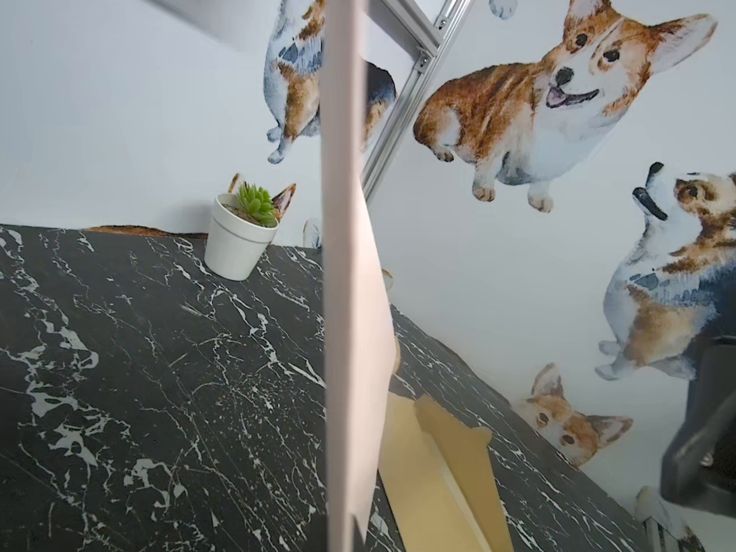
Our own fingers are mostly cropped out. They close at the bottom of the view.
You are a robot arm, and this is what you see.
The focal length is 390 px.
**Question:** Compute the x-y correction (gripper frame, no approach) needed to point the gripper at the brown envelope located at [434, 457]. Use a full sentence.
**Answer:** Aligning the claw with the brown envelope located at [434, 457] in the end effector's frame takes 4.5 in right and 9.9 in down.

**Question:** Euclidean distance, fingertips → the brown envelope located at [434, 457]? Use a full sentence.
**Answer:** The brown envelope located at [434, 457] sits 15.1 in from the gripper's fingertips.

